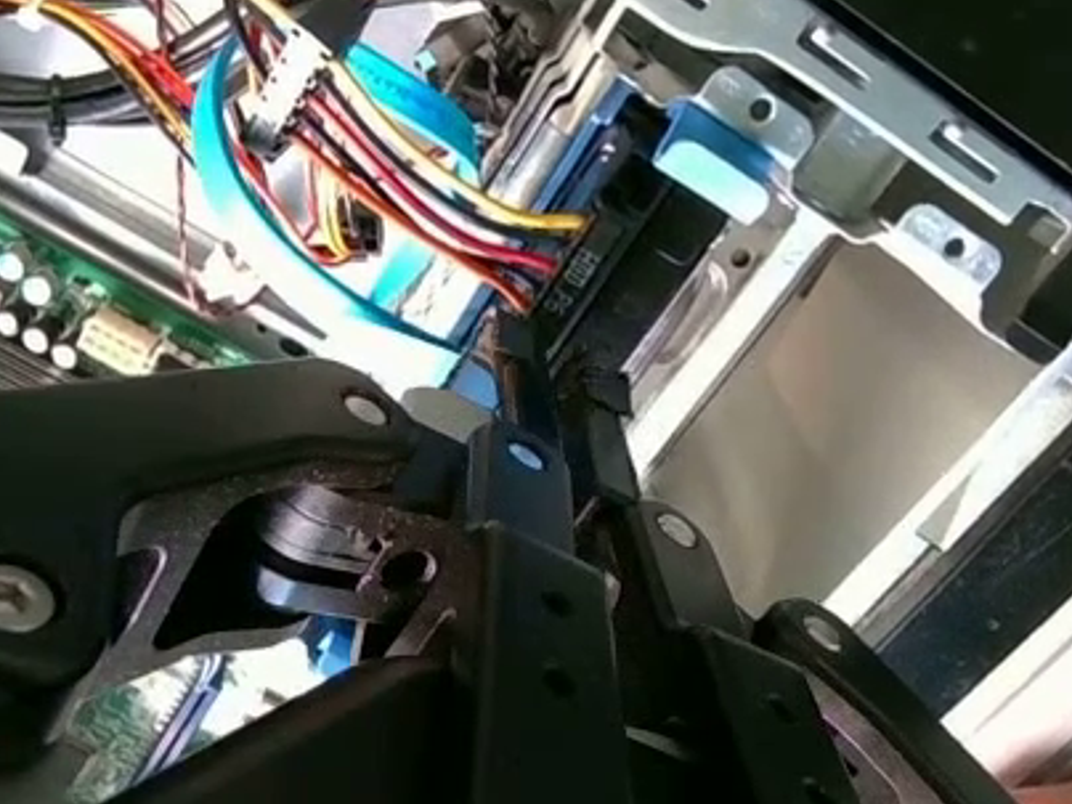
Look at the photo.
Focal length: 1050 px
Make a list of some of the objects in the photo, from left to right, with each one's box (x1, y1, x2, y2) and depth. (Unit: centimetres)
- blue ribbon cable: [348, 45, 480, 310], 19.2 cm
- blue plastic latch: [653, 98, 775, 226], 14.3 cm

